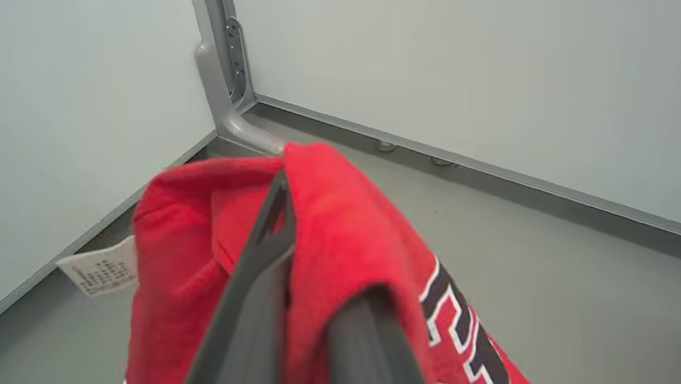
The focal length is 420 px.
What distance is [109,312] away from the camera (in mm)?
579

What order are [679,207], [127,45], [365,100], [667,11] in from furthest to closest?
[365,100] > [679,207] > [127,45] > [667,11]

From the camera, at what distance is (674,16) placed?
0.439 metres

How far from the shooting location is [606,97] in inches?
20.63

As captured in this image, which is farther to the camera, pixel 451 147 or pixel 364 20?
pixel 451 147

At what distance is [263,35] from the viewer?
71.0cm

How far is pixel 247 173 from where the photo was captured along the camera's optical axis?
12.0 cm

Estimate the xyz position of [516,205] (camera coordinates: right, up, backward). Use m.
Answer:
(0.281, -0.020, -0.709)

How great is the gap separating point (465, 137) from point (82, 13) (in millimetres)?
558

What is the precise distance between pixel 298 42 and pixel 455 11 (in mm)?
265

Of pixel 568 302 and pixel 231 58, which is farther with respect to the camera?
pixel 231 58

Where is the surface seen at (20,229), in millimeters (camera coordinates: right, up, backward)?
(-402, -50, -481)

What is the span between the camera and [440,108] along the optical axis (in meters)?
0.643

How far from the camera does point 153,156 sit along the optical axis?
0.626 meters

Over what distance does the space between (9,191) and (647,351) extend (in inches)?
30.99

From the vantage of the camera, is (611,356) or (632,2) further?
(611,356)

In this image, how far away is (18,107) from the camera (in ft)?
1.389

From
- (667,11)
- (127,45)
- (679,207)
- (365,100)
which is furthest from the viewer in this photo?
(365,100)

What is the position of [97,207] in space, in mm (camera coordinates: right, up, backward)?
(-352, -25, -570)

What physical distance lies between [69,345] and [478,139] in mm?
653

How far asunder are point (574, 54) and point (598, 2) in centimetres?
6.5

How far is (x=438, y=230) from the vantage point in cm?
67.7

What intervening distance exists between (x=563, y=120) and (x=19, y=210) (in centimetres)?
70.2
